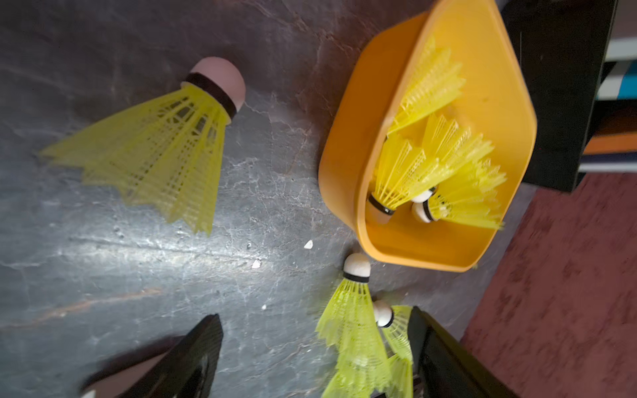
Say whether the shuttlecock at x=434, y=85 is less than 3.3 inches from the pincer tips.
Nope.
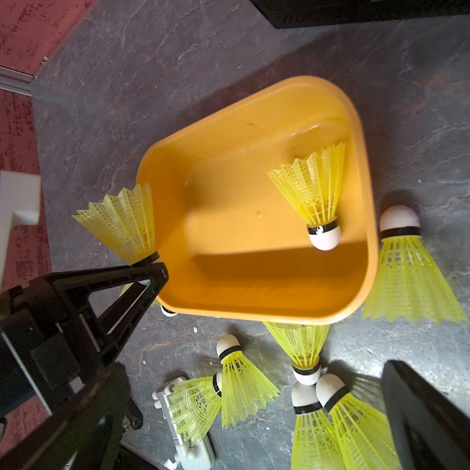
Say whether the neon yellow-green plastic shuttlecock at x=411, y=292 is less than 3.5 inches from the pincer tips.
Nope.
